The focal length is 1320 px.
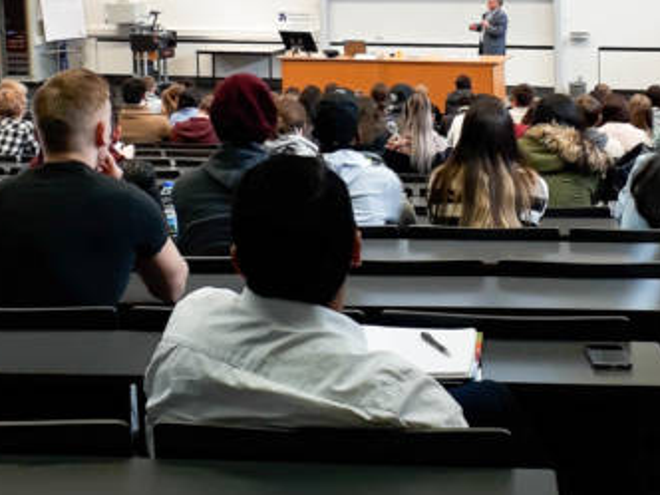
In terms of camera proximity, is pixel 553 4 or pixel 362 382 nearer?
pixel 362 382

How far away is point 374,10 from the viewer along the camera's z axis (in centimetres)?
1648

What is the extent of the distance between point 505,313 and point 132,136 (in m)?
6.00

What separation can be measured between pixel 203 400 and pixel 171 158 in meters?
5.59

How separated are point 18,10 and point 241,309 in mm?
16193

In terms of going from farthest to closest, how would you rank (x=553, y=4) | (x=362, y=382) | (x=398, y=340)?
(x=553, y=4)
(x=398, y=340)
(x=362, y=382)

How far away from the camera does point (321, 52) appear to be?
50.3 ft

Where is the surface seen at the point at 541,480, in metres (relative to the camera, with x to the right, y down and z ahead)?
(0.31, 0.34, 1.98)

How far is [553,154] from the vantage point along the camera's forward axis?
6123 millimetres

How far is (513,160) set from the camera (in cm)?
479

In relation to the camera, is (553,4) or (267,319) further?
(553,4)

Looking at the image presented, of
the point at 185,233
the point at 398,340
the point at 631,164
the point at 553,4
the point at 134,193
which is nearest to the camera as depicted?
the point at 398,340

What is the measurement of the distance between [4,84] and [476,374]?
6.29m

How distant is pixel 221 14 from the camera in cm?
1728

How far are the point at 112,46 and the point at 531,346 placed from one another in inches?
626

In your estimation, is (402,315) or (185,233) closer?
(402,315)

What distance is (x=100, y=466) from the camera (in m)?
2.07

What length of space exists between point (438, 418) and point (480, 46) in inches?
529

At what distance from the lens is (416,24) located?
16.4m

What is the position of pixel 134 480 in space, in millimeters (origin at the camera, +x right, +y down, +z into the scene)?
(-299, 354, 2010)

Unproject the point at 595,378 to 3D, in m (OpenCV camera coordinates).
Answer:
(0.50, 0.25, 2.50)

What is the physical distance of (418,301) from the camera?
3.32 meters

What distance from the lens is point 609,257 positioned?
3.89m
